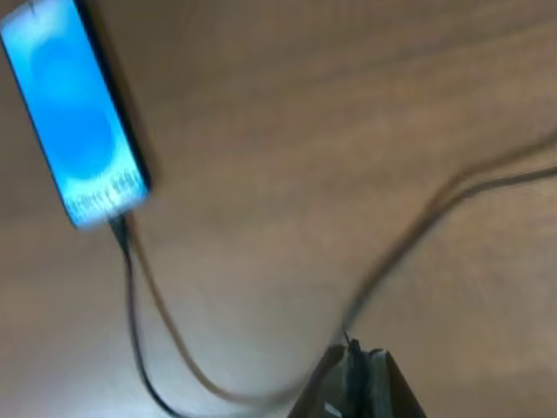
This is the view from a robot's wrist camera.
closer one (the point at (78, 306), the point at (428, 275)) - the point at (428, 275)
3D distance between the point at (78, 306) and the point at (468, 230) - 297 millimeters
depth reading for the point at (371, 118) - 319 millimeters
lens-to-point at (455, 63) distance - 293 millimeters
